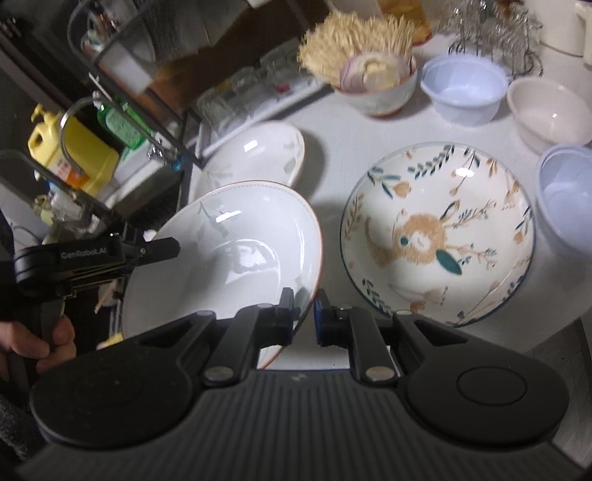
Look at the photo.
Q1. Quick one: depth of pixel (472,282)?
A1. Somewhere near 7.8 inches.

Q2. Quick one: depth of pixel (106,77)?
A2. Somewhere near 11.4 inches.

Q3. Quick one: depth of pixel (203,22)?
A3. Somewhere near 11.5 inches.

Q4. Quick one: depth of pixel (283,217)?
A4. Somewhere near 7.6 inches.

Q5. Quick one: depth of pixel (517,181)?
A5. Somewhere near 7.5 inches.

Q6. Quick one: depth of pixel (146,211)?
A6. Somewhere near 22.4 inches.

